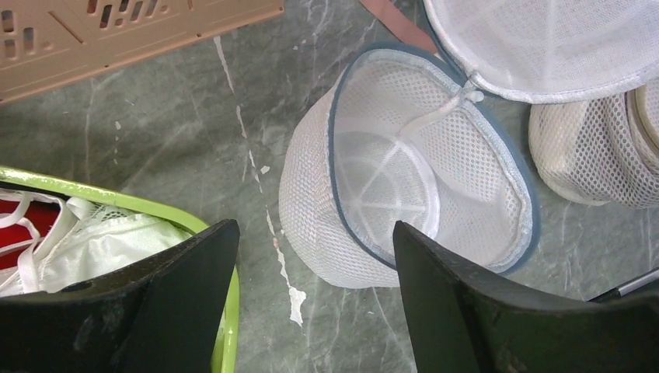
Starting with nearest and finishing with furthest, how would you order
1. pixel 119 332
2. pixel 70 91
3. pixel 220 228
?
pixel 119 332 → pixel 220 228 → pixel 70 91

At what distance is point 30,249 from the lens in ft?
0.648

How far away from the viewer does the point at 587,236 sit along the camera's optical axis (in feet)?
1.339

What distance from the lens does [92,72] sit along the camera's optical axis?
0.276m

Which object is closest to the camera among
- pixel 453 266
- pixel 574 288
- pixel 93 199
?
pixel 453 266

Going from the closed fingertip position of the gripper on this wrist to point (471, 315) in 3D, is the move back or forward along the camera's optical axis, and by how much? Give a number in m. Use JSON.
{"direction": "back", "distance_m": 0.079}

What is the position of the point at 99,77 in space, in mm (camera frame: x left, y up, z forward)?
(194, 94, 281)

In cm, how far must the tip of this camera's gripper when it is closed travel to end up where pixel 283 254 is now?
17.7

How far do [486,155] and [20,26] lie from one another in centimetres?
31.5

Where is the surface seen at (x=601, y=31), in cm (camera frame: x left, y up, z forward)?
(-14.8, 8.5, 18.0)

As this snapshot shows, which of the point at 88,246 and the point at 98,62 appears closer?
the point at 88,246

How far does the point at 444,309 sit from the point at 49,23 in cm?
27.1

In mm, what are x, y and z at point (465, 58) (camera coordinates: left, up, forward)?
(-90, 86, 219)

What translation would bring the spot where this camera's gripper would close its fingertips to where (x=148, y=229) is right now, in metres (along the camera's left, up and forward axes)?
(0.125, -0.013, 0.095)

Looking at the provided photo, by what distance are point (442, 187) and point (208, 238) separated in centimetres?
22.3

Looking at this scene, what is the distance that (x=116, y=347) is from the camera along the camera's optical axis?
6.5cm

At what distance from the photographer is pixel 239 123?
309 millimetres

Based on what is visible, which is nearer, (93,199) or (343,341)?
(93,199)

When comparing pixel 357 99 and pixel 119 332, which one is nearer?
pixel 119 332

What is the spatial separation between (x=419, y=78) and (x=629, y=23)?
4.49 inches

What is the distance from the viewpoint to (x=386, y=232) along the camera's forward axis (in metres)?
0.307

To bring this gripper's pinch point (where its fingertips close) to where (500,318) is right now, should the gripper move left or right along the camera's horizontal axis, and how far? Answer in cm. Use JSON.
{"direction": "right", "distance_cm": 3.7}

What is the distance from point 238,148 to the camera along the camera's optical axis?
1.012 feet

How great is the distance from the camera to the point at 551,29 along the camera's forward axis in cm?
19.0

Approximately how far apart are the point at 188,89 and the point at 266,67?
0.244 feet

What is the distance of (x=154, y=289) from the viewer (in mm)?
79

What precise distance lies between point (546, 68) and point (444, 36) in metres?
0.066
